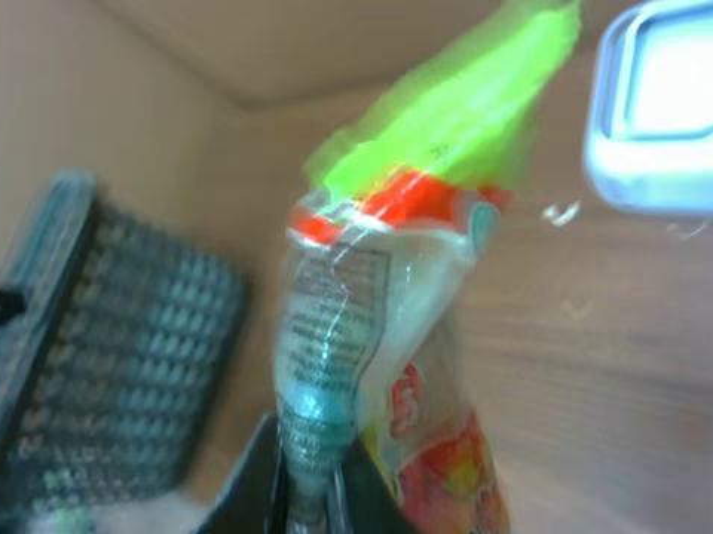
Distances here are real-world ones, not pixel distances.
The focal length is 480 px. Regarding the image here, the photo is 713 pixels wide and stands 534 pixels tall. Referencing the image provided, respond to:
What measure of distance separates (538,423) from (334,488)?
0.361 m

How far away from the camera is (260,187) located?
0.791 meters

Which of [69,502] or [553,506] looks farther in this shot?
[69,502]

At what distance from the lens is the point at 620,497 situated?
1.118 ft

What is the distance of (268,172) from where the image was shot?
78.9 cm

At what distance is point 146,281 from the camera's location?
555 millimetres

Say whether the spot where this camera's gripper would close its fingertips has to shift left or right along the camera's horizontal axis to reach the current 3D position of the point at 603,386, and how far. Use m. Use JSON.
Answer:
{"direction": "right", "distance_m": 0.189}

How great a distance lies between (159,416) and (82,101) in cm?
54.7

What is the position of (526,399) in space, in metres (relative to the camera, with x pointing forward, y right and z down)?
(0.402, 0.135, 0.107)

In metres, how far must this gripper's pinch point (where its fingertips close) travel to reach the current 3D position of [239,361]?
0.602

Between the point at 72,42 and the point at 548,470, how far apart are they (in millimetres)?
880

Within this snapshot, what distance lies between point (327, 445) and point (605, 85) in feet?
1.222

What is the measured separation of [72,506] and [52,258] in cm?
30.2

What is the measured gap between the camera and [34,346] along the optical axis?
1.506 ft

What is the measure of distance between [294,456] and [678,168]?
0.344m

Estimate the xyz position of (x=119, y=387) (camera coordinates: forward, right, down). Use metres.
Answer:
(0.555, -0.286, 0.147)

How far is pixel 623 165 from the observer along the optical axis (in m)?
0.351

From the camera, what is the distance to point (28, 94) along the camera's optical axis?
28.00 inches

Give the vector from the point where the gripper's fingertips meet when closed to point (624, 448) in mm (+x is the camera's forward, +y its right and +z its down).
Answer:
(255, 193, 90)

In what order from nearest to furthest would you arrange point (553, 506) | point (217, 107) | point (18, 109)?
point (553, 506), point (18, 109), point (217, 107)

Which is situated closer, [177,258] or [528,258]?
[528,258]

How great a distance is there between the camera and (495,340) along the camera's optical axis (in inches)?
17.13

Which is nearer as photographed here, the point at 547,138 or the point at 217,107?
the point at 547,138

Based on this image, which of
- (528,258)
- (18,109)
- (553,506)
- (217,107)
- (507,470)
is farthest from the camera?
(217,107)

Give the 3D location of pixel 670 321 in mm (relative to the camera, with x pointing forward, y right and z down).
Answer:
(358, 217, 38)

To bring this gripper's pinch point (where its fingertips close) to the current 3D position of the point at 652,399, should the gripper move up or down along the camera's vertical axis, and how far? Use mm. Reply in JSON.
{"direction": "down", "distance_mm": 56}

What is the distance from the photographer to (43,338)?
472 millimetres
